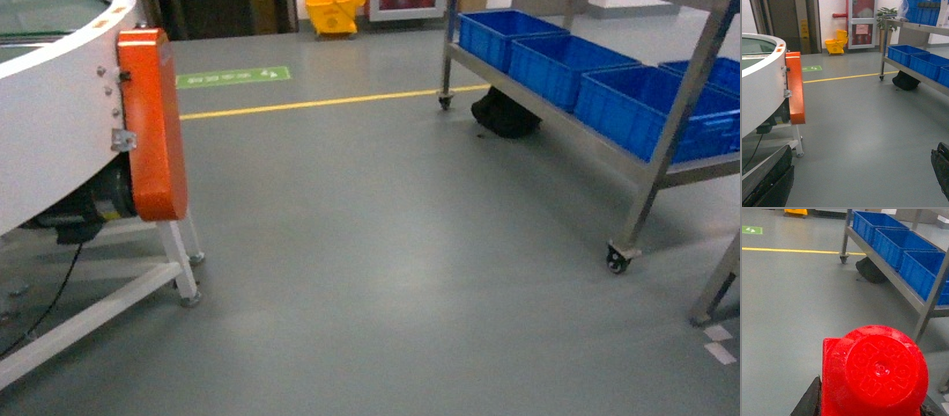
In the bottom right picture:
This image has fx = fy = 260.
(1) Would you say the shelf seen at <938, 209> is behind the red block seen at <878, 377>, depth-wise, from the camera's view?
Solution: yes
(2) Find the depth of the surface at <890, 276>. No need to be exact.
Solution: 1.79 metres
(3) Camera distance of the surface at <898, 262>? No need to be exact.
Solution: 1.78 metres
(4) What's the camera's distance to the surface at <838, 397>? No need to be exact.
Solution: 0.07 metres
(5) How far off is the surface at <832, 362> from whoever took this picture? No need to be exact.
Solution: 0.08 metres
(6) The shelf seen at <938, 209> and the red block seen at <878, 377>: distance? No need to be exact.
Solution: 1.47 metres
